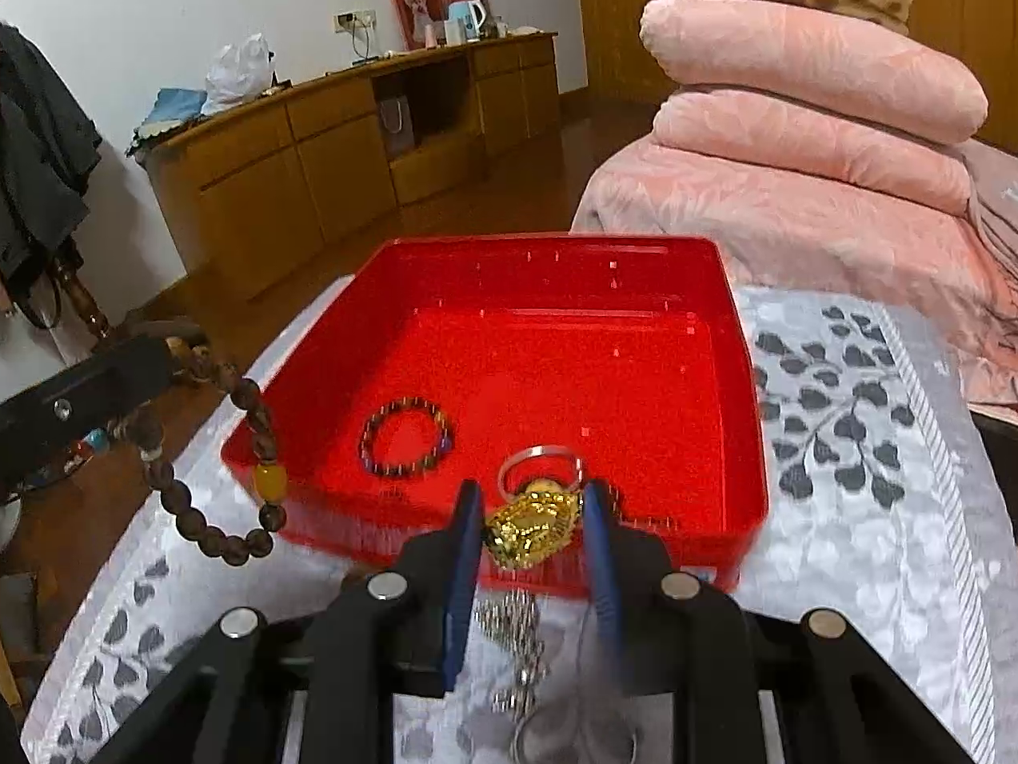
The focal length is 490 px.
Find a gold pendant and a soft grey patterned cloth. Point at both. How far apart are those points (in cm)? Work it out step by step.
Gold pendant: pixel (529, 528), depth ~ 11.7 cm
Soft grey patterned cloth: pixel (889, 528), depth ~ 20.2 cm
Offset in the image plane ~ 19.4 cm
Depth offset = 20.2 - 11.7 = 8.5 cm
Total distance = sqrt(offset in the image plane**2 + depth offset**2) = sqrt(19.4**2 + 8.5**2) = 21.2 cm
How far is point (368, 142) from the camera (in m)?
1.591
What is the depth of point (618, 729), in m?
0.158
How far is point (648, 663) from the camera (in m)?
0.066
